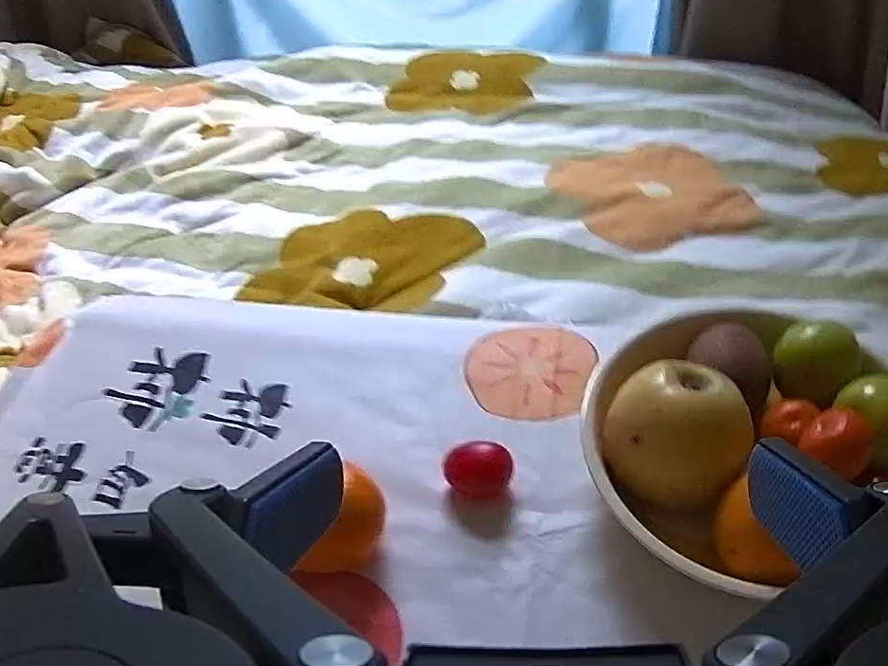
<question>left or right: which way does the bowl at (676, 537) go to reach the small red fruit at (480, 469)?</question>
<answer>left</answer>
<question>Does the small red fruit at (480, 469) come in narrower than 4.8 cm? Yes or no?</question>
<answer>Yes.</answer>
